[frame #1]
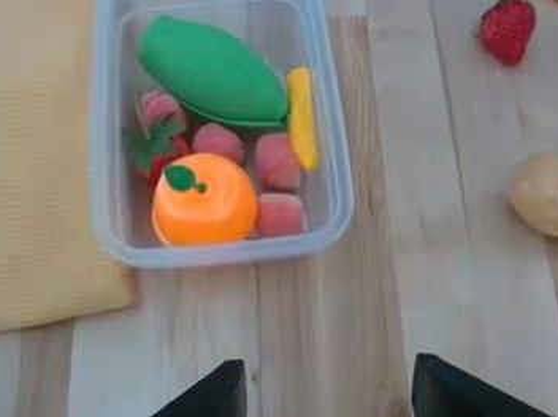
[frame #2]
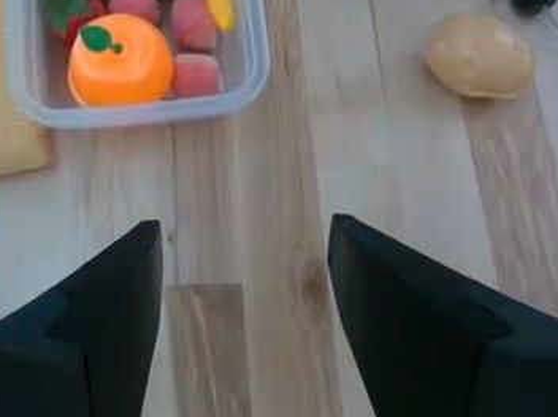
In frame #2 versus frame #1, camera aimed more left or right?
right
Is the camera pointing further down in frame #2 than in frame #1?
yes
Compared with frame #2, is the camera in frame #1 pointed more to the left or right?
left
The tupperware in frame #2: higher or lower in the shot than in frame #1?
higher
